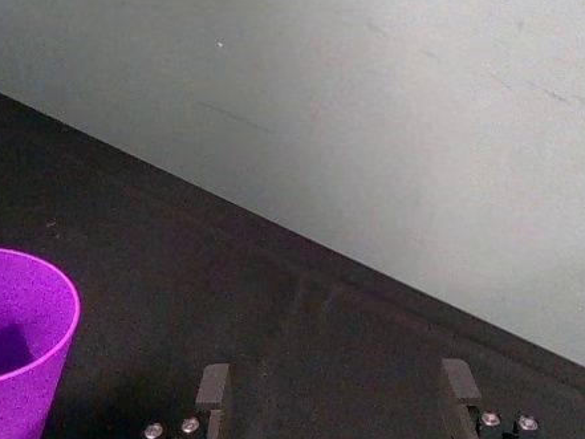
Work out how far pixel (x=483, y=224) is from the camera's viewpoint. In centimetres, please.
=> about 68.3 cm
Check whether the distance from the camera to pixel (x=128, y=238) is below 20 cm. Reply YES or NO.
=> NO
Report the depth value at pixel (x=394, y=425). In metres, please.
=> about 0.298 m
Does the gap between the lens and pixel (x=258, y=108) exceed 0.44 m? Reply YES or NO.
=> YES
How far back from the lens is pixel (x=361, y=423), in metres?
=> about 0.293 m
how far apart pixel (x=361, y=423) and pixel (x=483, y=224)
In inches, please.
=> about 18.0 in
